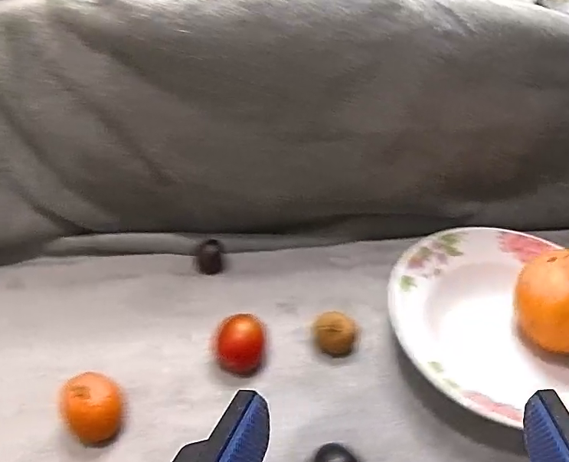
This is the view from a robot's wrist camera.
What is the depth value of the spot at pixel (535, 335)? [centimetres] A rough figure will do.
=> about 26 centimetres
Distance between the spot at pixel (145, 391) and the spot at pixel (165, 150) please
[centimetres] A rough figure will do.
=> about 15 centimetres
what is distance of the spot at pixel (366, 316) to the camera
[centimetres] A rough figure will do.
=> about 30 centimetres
